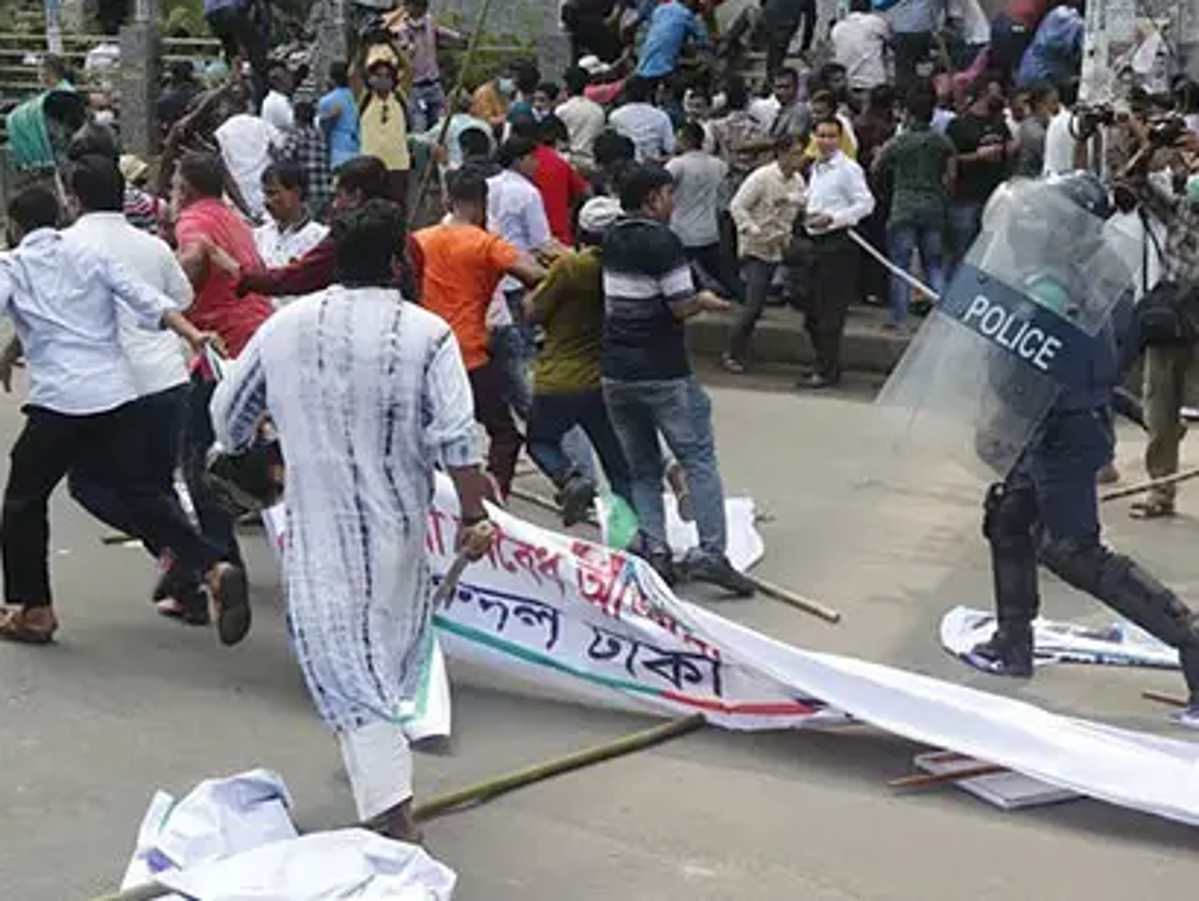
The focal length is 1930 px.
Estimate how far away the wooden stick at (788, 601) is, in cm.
714.1
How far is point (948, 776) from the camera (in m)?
5.414
